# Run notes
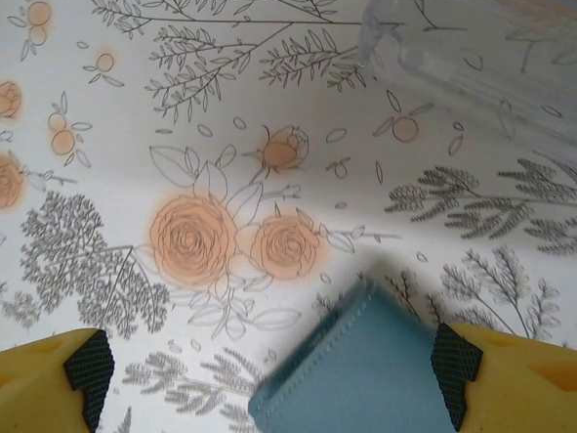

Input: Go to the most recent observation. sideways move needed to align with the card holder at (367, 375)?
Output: Just about 3.6 centimetres to the right.
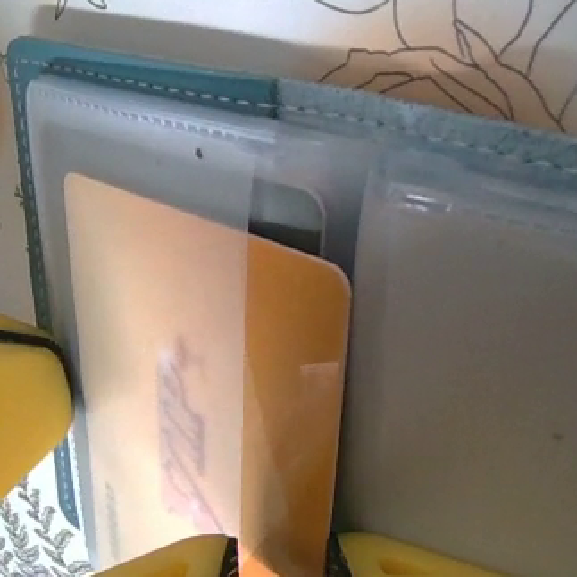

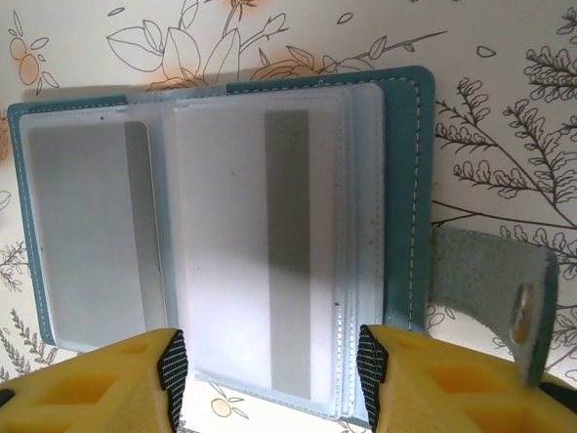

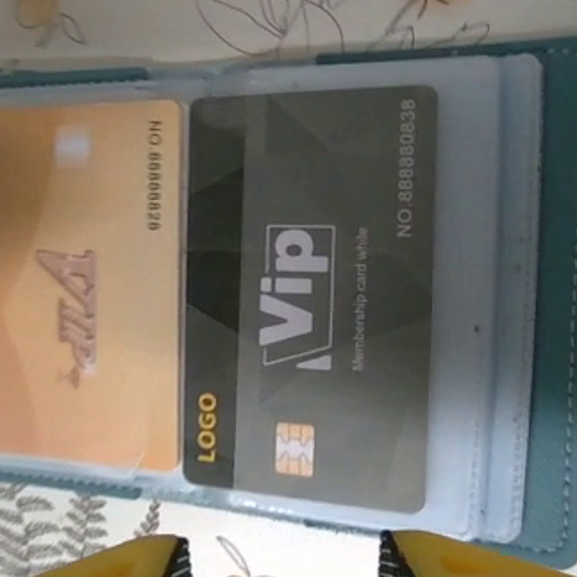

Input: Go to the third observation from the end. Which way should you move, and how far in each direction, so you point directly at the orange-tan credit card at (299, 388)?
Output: The offset is 0.2 centimetres to the right and 2.2 centimetres up.
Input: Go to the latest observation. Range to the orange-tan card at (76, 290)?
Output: Somewhere near 16.5 centimetres.
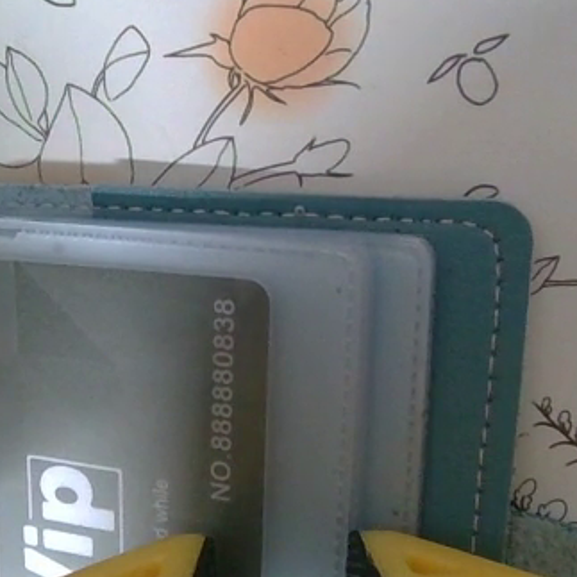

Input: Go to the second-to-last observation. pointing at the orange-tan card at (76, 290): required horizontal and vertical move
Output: The offset is 4.8 centimetres to the left and 0.4 centimetres up.
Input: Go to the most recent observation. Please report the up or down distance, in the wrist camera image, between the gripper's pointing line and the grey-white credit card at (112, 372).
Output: Around 2.4 centimetres up, I think.
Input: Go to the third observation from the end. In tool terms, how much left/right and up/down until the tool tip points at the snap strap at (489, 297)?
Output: Approximately 5.3 centimetres to the right and 1.1 centimetres up.
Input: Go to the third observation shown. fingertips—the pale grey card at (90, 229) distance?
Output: About 8.3 centimetres straight-line.
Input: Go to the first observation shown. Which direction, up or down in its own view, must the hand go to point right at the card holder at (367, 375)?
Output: Down in the wrist-cam view.
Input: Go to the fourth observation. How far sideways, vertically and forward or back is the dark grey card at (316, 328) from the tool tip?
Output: 0.8 centimetres to the right, 0.4 centimetres up and 6.0 centimetres forward to get there.
